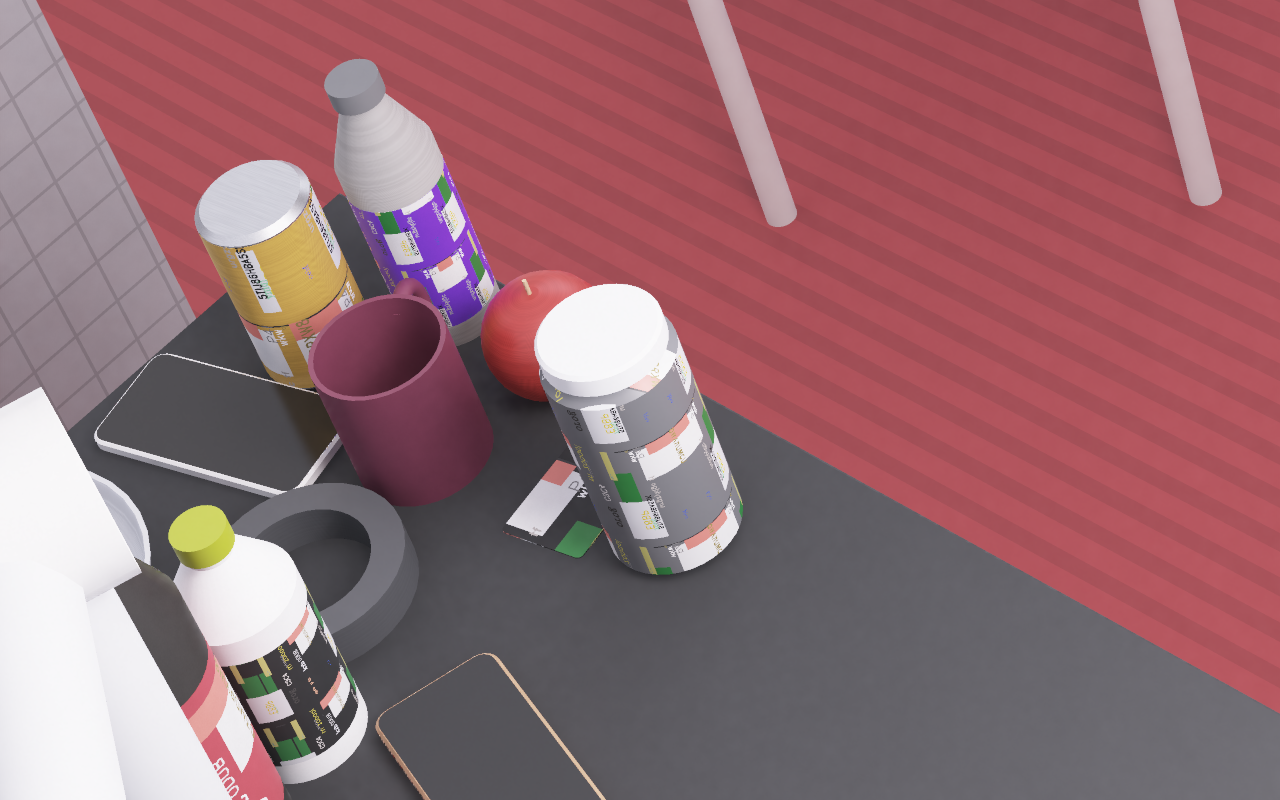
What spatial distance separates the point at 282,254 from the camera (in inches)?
90.90

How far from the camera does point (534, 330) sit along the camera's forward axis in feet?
7.473

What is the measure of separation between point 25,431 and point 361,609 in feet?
1.579

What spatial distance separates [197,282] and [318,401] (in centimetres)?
159.8

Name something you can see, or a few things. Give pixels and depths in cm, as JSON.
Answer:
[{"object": "jar", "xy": [638, 429], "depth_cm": 213.0}, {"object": "mug", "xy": [401, 397], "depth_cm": 224.2}]

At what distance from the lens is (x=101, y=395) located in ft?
9.371

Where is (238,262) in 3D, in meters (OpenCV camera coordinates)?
(-0.216, -0.074, 2.311)

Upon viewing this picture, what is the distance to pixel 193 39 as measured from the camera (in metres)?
4.190

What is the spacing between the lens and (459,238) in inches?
91.96

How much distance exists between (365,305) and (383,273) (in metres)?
0.062

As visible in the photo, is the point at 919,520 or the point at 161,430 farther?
the point at 161,430

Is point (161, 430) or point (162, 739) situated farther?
point (161, 430)

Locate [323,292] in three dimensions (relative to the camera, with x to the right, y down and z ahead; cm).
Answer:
(-17.3, -5.9, 233.9)

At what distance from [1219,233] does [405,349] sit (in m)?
1.446

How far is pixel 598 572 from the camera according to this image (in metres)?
2.229

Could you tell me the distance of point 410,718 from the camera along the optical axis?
85.99 inches

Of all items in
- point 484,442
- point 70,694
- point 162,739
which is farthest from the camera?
point 484,442

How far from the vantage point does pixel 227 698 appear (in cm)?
207.0
